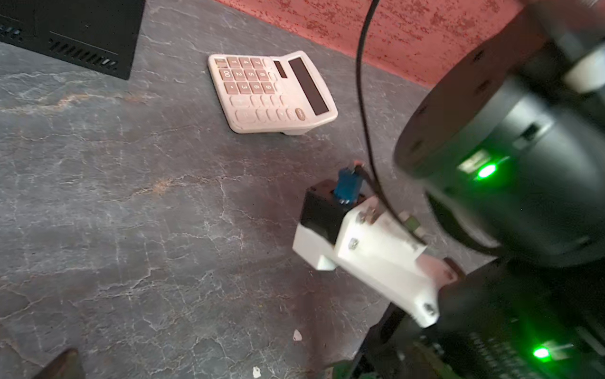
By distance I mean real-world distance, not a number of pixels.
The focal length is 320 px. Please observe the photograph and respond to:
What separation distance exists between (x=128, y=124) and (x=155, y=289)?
15.0cm

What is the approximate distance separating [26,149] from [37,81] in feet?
0.24

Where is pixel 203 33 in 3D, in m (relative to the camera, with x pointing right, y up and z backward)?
(-0.139, 0.204, -0.424)

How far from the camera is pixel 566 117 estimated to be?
0.10 m

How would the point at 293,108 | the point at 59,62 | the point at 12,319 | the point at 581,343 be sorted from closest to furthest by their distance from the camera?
the point at 581,343 < the point at 12,319 < the point at 59,62 < the point at 293,108

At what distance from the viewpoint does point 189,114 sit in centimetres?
33.2

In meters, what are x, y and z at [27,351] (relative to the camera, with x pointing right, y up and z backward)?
(-0.161, -0.089, -0.163)

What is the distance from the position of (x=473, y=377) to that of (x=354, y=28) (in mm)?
615

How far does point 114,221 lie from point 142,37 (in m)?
0.23

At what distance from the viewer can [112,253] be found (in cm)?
21.7

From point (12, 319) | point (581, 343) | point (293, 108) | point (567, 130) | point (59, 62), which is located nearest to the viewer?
point (567, 130)

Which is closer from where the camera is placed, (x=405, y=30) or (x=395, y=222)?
(x=395, y=222)

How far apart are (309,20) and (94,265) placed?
0.55m

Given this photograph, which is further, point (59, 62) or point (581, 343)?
point (59, 62)

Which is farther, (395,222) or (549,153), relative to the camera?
(395,222)

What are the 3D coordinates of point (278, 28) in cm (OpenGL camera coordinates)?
(-4.6, 26.1, -55.1)

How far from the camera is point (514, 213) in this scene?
11.7cm

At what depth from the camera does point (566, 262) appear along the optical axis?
0.12m

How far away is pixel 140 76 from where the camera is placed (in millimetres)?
318

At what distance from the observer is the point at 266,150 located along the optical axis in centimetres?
37.3

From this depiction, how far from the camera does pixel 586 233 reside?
113 millimetres

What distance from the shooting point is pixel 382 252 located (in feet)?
0.64

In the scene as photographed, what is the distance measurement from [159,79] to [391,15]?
0.49 meters
